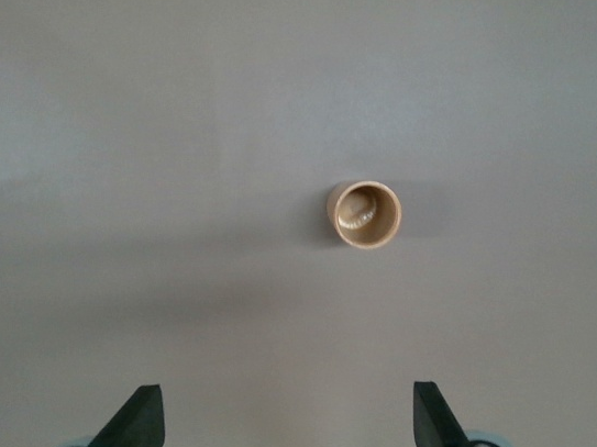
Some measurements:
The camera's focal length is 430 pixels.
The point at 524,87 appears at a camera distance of 60.2 centimetres.
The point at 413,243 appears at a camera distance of 63.5 centimetres.
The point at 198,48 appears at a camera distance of 59.7 centimetres.
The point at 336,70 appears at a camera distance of 60.0 centimetres.
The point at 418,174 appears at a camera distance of 62.0 centimetres.
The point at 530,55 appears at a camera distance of 59.5 centimetres.
